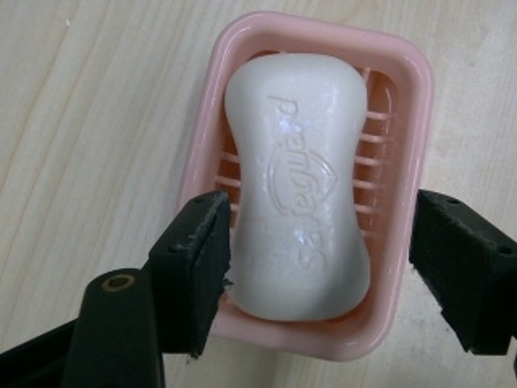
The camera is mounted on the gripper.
The breadth of the white soap bar is about 0.037 metres.
The camera sees the white soap bar at a depth of 0.112 metres.
The physical length of the white soap bar comes to roughly 0.090 metres.
